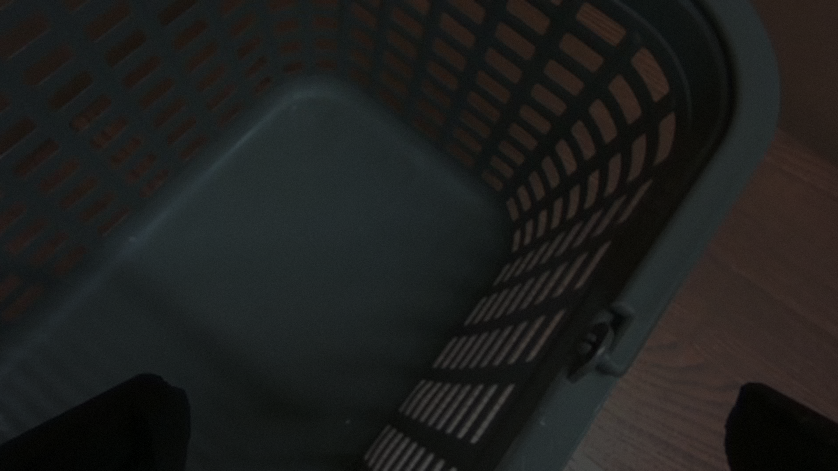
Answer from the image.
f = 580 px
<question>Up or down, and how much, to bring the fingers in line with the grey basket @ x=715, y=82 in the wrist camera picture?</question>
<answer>Up: 1.8 cm</answer>
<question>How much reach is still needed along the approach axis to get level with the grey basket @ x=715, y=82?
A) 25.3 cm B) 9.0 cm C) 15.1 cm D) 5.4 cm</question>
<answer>C</answer>
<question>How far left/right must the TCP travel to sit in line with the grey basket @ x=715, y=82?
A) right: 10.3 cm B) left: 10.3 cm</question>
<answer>A</answer>
